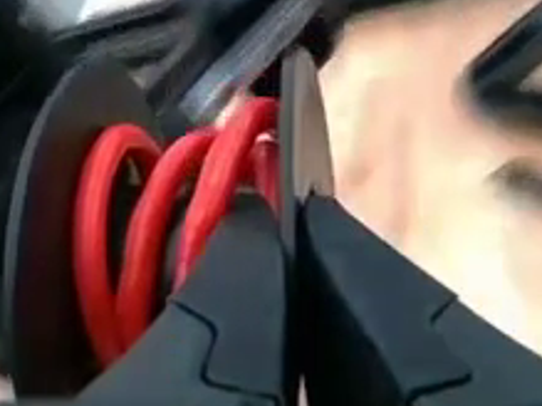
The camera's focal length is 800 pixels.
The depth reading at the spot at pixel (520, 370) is 6.6 cm.
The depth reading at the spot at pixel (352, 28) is 55.3 cm.
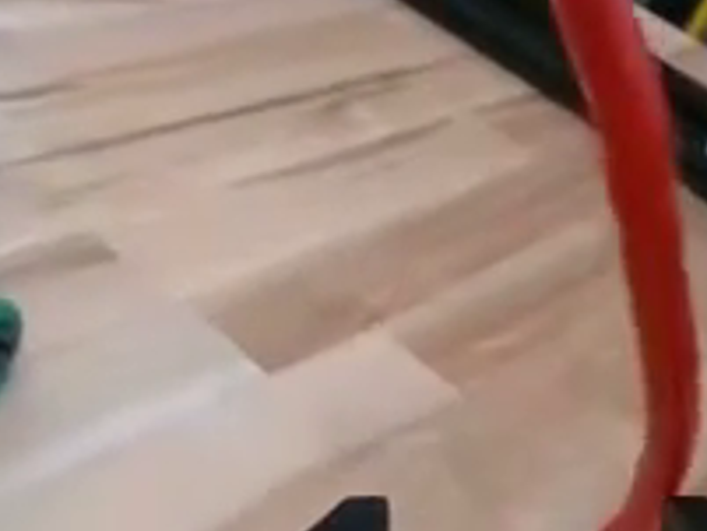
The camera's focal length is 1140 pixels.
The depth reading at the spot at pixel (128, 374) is 34.6 cm.
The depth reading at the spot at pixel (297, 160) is 47.7 cm.
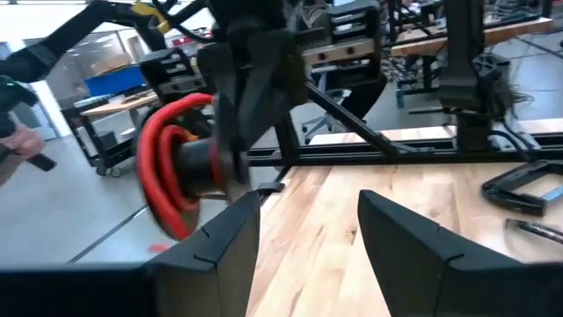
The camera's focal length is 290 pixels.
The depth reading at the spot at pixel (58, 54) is 57.5 cm.
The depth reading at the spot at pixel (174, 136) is 12.7 cm.
